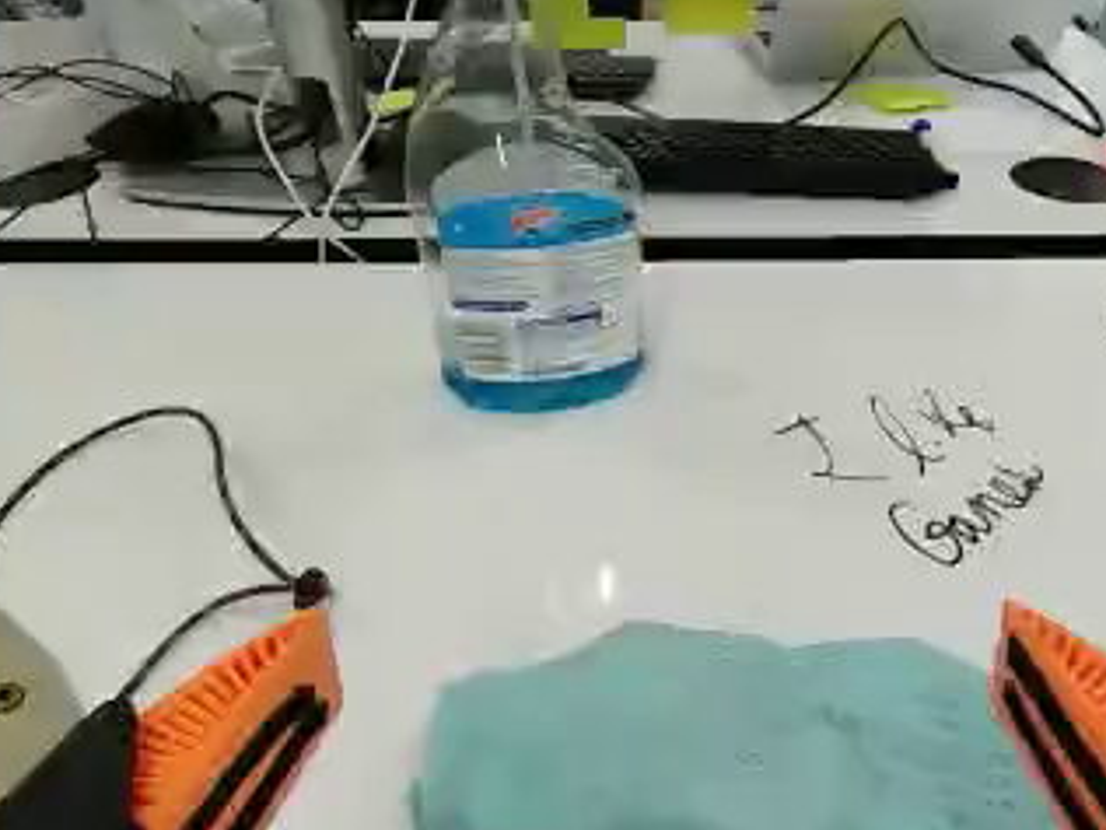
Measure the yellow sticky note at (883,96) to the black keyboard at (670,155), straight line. around 30.4 centimeters
